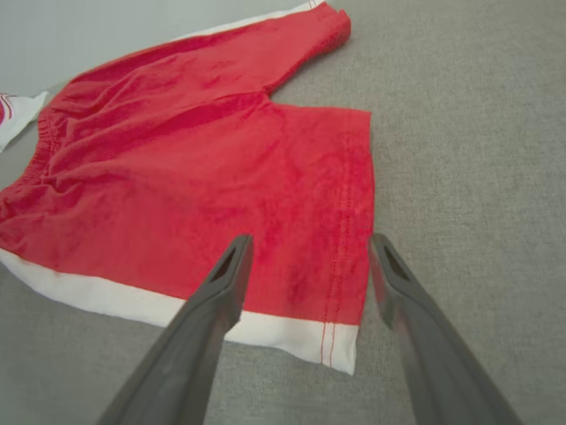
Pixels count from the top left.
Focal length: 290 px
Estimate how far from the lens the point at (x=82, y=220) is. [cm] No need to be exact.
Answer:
22 cm
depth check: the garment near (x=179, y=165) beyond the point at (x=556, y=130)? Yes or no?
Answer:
yes
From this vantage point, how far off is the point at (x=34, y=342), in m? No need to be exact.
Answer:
0.21 m
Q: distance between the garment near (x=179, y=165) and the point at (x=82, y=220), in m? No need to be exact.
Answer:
0.09 m
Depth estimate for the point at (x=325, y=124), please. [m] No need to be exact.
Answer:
0.18 m
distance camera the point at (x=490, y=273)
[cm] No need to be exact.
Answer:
12 cm
